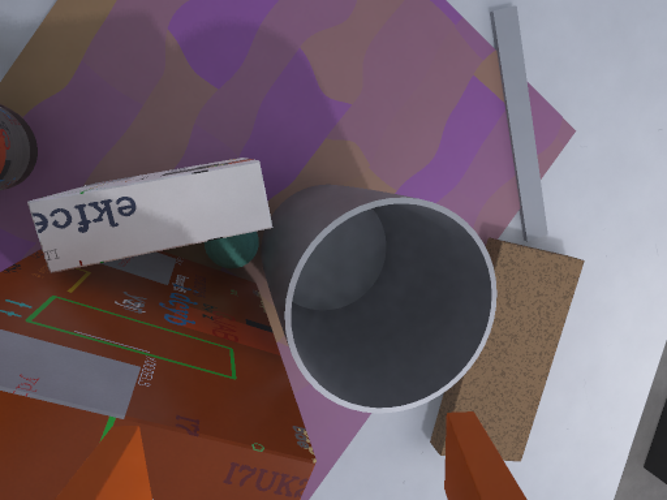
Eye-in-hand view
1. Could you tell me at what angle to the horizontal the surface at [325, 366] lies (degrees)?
About 89 deg
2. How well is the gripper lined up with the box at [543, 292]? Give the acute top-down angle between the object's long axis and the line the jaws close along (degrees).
About 74 deg
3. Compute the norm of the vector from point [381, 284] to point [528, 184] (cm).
About 16 cm
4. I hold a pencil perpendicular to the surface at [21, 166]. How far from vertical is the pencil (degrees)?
About 90 deg
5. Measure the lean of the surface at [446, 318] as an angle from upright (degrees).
About 1 deg
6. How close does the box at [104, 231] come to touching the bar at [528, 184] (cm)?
About 23 cm
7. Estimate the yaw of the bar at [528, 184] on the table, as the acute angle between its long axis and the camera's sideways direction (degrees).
About 76 deg
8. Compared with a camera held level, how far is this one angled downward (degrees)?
About 72 deg
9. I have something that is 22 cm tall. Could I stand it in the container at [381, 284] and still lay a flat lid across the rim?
No
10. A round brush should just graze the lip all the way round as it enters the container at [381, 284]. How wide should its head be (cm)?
About 11 cm
